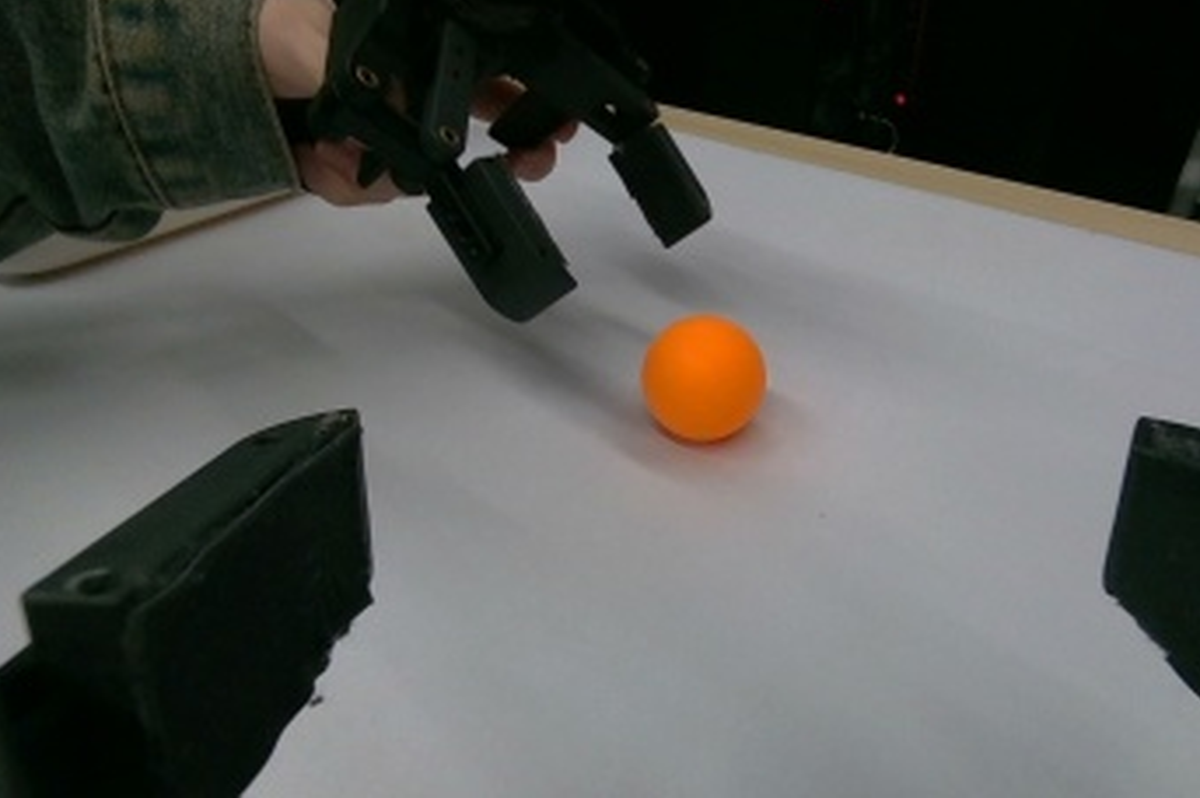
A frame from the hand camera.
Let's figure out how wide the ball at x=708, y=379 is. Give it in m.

0.039

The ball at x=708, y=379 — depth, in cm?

22.9

